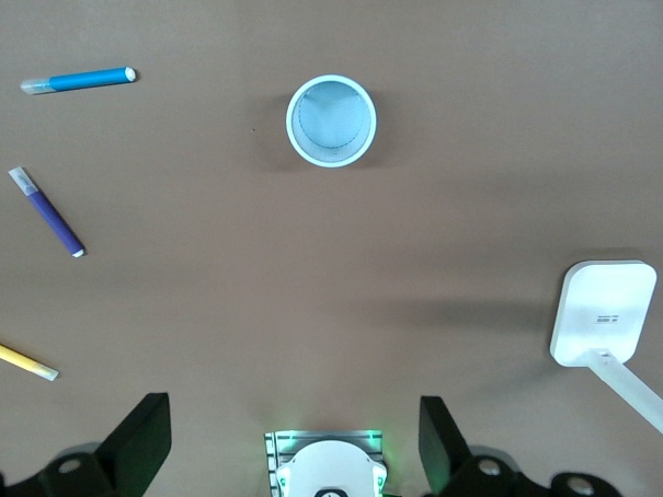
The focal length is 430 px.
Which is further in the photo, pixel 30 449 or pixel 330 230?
pixel 30 449

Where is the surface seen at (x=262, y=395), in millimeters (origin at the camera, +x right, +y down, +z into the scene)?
(-111, 236, 676)

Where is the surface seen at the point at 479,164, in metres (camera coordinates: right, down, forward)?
(0.187, -0.106, 0.539)

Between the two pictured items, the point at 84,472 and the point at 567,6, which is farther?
the point at 567,6

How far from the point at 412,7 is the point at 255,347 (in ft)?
1.633

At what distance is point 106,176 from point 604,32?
624 millimetres

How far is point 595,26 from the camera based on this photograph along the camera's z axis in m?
0.480

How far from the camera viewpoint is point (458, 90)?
50.5cm

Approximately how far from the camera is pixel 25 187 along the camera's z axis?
0.539 m

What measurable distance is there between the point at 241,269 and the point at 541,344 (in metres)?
0.461

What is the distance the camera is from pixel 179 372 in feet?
2.164

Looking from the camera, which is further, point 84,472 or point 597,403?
point 597,403

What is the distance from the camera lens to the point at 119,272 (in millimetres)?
595

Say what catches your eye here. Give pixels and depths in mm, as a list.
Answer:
- blue marker [91,79]: 492 mm

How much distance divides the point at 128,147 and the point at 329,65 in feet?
0.885

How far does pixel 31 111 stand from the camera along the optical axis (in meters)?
0.515

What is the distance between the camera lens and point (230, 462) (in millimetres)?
731

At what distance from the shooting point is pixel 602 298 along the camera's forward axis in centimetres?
59.0
